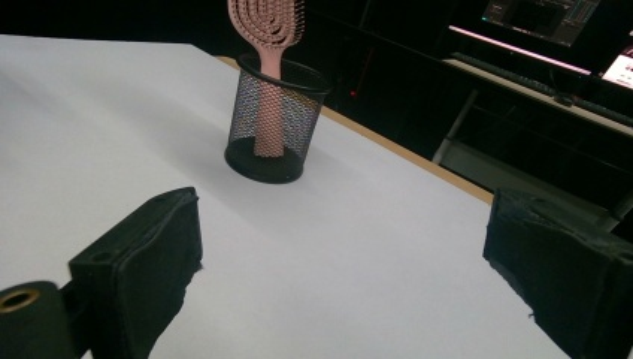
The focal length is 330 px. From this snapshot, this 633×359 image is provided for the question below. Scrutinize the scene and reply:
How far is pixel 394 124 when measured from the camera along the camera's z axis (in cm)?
176.9

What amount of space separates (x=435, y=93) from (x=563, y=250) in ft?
5.870

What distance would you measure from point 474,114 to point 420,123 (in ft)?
0.883

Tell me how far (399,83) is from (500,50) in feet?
1.570

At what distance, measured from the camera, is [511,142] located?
1.660m

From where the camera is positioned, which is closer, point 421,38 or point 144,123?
point 144,123

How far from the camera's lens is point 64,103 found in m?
0.323

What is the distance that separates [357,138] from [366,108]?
1506 mm

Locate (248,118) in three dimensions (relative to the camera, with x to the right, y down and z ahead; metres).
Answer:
(-0.059, -0.053, 0.285)

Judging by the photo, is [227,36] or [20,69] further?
[227,36]

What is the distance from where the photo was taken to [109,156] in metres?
0.276

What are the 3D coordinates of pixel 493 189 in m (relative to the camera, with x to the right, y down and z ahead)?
(0.914, 0.051, 1.663)

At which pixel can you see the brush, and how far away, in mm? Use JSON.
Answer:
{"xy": [266, 29], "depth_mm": 303}

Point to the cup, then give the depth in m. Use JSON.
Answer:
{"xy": [273, 124], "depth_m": 0.282}

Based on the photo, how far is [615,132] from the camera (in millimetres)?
901

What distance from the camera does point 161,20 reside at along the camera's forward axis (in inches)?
46.61

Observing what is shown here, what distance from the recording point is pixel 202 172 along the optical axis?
0.295 m

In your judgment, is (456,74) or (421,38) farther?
(421,38)

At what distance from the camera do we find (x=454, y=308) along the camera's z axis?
24.2 centimetres
